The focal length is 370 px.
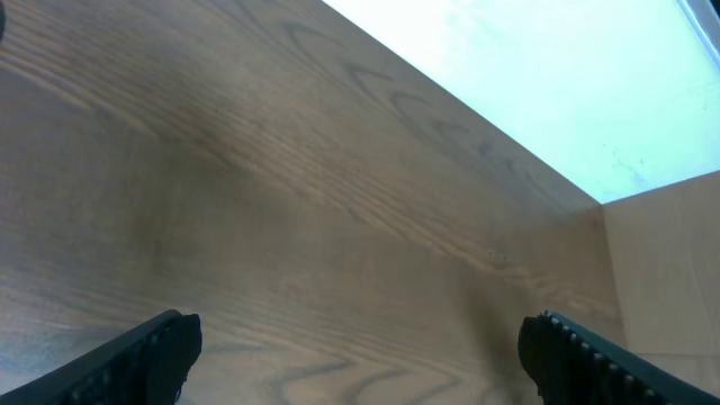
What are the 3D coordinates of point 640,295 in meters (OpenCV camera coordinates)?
(0.699, 0.231, 0.907)

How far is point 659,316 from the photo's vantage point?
0.86 metres

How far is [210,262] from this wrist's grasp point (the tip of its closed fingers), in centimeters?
32.2

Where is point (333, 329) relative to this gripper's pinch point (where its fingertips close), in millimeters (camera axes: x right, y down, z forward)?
(-33, 116, 340)

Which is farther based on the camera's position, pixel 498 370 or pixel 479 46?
pixel 479 46

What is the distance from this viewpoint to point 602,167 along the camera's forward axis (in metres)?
0.90

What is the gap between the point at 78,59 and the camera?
35.8cm

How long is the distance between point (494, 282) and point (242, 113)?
497mm

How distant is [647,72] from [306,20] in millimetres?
607

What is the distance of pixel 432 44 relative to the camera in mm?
645

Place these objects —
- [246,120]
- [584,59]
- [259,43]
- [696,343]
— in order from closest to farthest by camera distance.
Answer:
[246,120] < [259,43] < [584,59] < [696,343]

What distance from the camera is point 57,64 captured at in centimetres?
34.7

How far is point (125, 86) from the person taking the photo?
377 mm

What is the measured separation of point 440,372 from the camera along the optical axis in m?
0.51

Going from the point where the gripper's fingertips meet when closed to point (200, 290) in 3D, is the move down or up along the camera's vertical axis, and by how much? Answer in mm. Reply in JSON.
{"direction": "down", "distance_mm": 53}

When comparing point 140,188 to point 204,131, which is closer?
point 140,188

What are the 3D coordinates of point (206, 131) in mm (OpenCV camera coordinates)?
(-178, -82, 415)

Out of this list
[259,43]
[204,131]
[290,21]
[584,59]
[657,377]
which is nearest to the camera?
[657,377]

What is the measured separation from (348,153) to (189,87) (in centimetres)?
22.0

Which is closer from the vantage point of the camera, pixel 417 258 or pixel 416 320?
pixel 416 320

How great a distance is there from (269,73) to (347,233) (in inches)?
9.38

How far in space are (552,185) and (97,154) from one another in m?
0.91

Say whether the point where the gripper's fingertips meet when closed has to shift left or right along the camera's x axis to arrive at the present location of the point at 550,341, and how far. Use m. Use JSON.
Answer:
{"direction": "right", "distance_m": 0.048}

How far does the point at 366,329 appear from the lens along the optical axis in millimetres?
462

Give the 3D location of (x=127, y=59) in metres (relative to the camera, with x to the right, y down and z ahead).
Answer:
(-0.251, -0.154, 0.386)

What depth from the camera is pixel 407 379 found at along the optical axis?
18.80 inches

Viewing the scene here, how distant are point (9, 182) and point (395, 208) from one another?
1.403ft
